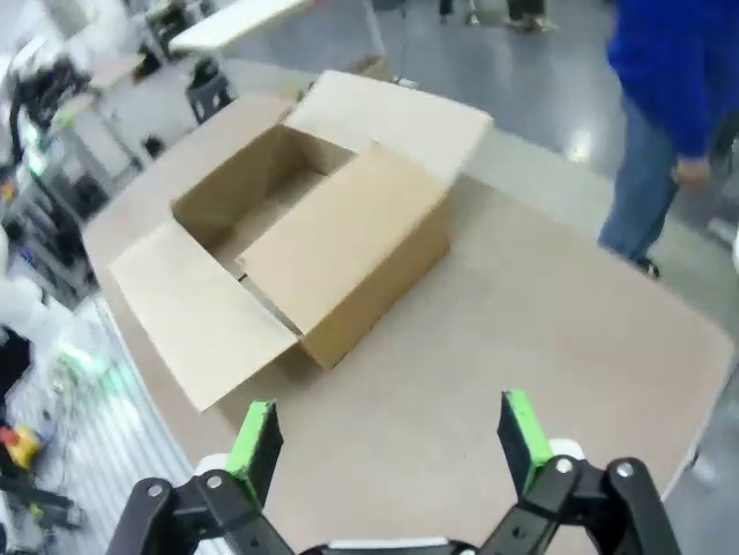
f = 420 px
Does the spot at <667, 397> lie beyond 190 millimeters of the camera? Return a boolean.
True
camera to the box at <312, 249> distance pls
463 millimeters
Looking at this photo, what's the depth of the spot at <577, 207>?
1628 millimeters
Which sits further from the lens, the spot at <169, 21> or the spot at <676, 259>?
The spot at <169, 21>
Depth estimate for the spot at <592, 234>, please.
1534 millimeters
